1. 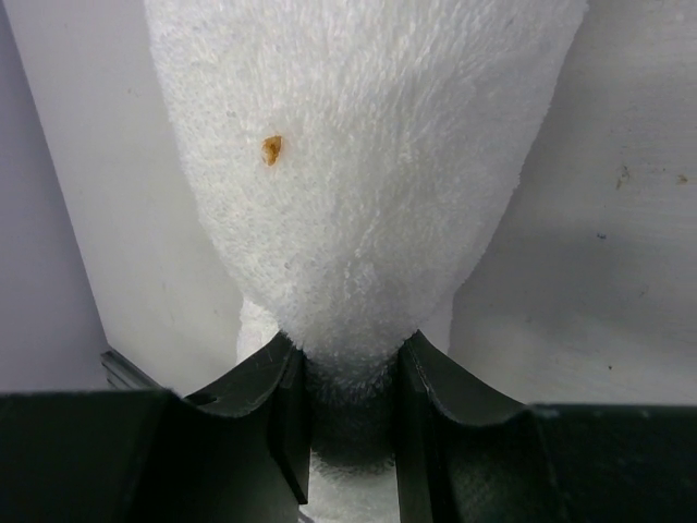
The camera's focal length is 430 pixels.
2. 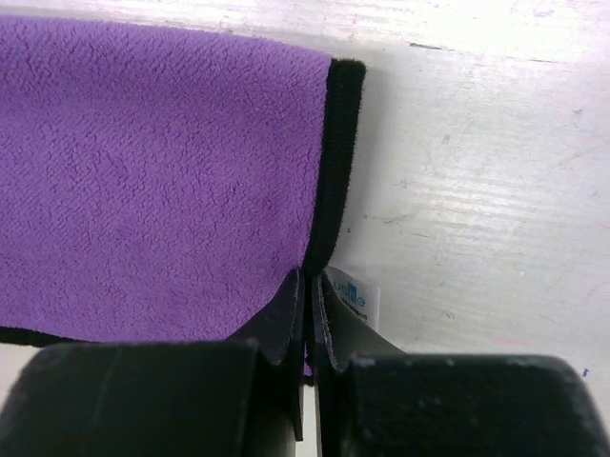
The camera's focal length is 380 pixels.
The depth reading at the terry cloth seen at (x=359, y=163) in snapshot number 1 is 3.2 inches.
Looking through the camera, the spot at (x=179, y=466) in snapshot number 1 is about 1.5 inches away.
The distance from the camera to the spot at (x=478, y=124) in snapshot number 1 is 3.2 inches.
